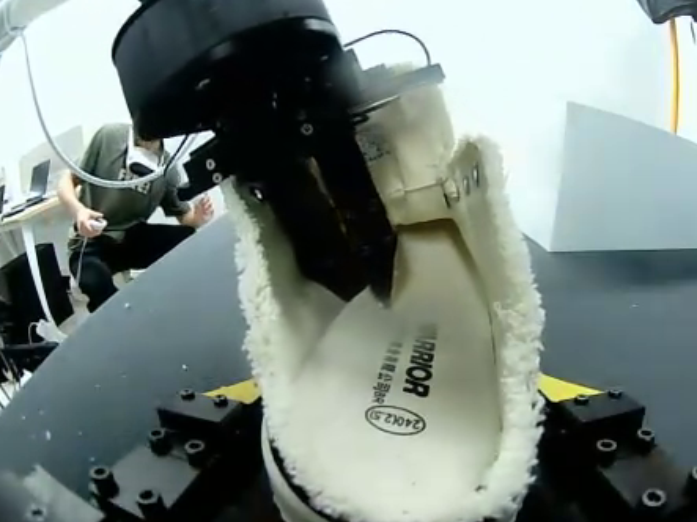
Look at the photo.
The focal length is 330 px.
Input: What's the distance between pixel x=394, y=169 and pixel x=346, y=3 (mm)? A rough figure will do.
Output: 1540
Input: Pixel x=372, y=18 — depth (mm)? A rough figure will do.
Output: 1231
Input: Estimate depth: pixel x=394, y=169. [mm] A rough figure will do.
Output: 186
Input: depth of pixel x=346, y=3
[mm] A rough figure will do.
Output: 1212
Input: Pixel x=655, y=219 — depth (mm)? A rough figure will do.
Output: 248
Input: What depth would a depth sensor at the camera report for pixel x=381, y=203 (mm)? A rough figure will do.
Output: 149
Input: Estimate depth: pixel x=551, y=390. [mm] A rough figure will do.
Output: 78
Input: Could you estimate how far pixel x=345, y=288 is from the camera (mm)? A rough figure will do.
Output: 166
